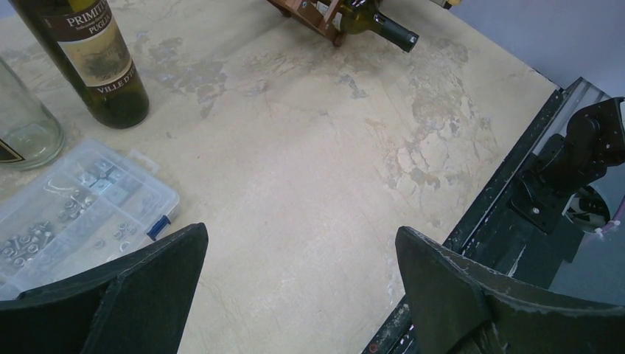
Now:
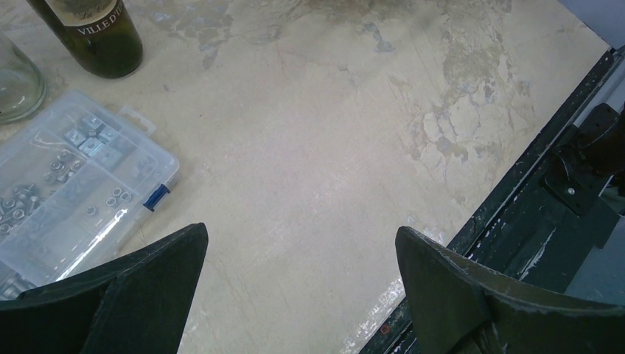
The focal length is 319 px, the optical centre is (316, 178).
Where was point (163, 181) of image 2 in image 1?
[165, 212]
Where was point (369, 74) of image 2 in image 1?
[347, 117]
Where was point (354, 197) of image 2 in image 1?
[338, 224]
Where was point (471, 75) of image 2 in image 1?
[437, 114]
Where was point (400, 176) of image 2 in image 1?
[379, 204]
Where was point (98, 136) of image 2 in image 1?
[107, 177]
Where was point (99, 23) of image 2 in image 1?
[115, 83]
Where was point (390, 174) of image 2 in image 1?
[370, 202]
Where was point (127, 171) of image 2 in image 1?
[133, 205]
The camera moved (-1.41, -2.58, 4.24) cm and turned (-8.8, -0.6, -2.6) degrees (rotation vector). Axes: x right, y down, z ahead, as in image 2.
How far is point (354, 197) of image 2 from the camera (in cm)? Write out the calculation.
In image 1: (338, 224)
Lens distortion: small
With the camera's turn undone = (338, 224) rotated by (8.8, 0.6, 2.6) degrees = (340, 176)
Parallax in y = 176 − 197 = -21 px
Pixels from centre = 176 − 178 = -2 px
Depth = (focal length × move down − pixels from centre × move ahead) ÷ parallax = (319 × (-2.58) − (-2) × 4.24) ÷ (-21) = (-823.02 − (-8.48)) ÷ (-21) = -814.54 ÷ (-21) = 38.8 cm
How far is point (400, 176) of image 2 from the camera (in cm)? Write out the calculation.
In image 1: (379, 204)
Lens distortion: small
With the camera's turn undone = (379, 204) rotated by (8.8, 0.6, 2.6) degrees = (382, 158)
Parallax in x = 382 − 400 = -18 px
Pixels from centre = 382 − 316 = 66 px
Depth = (focal length × move right − pixels from centre × move ahead) ÷ parallax = (319 × (-1.41) − 66 × 4.24) ÷ (-18) = (-449.79 − 279.84) ÷ (-18) = -729.63 ÷ (-18) = 40.5 cm
